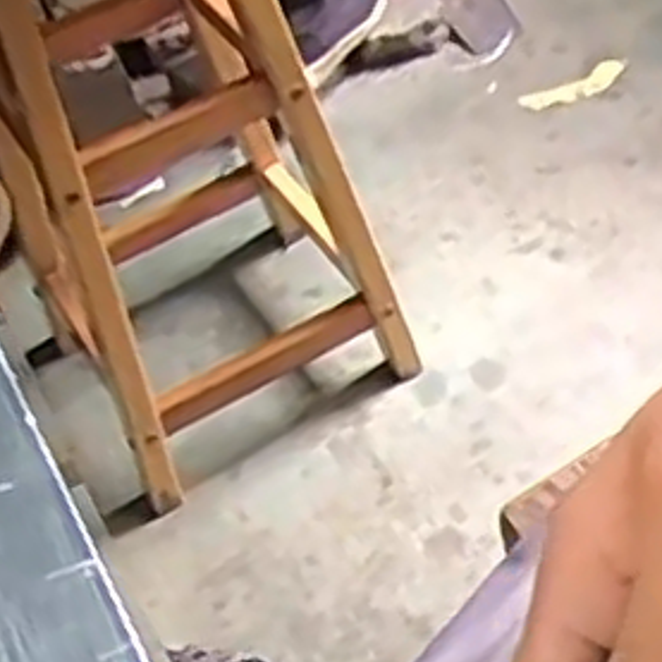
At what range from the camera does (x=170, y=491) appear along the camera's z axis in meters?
1.295

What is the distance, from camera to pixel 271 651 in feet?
3.798

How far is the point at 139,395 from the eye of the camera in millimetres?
1218

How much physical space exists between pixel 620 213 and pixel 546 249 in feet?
0.305

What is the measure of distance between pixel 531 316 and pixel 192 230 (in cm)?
37.1

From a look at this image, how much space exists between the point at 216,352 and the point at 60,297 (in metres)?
0.164

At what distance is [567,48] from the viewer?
1.655 meters

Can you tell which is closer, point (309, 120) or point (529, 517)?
point (529, 517)

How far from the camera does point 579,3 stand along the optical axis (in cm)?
172.5

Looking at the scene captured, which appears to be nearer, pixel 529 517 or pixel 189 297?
pixel 529 517

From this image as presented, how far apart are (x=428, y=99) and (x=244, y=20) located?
589 mm

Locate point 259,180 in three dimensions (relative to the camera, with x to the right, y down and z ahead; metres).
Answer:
(-0.074, -0.159, 1.471)

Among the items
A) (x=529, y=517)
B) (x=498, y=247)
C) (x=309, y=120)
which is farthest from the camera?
(x=498, y=247)

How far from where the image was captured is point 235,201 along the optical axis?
1474 mm

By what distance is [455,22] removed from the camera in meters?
1.709

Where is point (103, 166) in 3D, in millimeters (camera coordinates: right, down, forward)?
(-178, -130, 1109)

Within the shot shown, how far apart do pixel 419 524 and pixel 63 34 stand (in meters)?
0.536

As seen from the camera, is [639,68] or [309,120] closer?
[309,120]

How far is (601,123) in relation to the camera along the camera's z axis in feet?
5.111

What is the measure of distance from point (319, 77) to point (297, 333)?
476 mm

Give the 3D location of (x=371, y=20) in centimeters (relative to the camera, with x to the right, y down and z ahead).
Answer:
(5.1, -37.7, 167.9)

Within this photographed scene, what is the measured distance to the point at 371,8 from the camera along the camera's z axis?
5.546 ft

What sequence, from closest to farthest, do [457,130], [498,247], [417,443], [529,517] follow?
[529,517]
[417,443]
[498,247]
[457,130]
